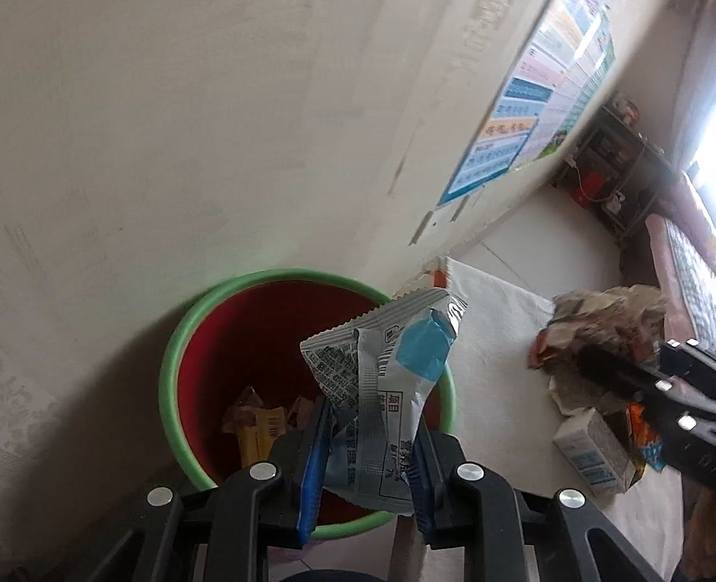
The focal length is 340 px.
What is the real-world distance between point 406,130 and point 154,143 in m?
0.270

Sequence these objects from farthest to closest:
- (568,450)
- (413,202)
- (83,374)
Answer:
(413,202) → (568,450) → (83,374)

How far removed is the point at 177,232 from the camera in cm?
21.5

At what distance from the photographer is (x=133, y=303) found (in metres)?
0.218

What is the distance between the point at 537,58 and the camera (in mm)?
422

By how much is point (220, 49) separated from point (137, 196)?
97mm

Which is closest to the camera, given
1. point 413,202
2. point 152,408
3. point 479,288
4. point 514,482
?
point 514,482

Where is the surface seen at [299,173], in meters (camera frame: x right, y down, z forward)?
(-0.049, -0.101, 0.275)

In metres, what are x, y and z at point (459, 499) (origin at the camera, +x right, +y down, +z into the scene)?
(0.023, 0.048, 0.065)

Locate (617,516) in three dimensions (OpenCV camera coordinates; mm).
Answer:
(335, 279, 265)

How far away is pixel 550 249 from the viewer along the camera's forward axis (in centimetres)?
146.1

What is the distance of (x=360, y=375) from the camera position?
0.330 feet

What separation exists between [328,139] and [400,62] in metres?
0.097

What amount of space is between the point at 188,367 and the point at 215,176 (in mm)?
156

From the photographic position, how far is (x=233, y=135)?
0.636 feet

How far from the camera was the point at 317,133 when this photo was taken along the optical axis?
0.252 m

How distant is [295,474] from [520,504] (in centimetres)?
5.5

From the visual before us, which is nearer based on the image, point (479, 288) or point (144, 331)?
point (144, 331)

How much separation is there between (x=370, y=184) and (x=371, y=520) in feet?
1.103

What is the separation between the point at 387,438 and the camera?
0.307ft

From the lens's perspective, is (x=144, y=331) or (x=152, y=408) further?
(x=152, y=408)

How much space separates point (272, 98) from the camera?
19.4 centimetres

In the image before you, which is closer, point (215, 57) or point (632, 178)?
point (215, 57)
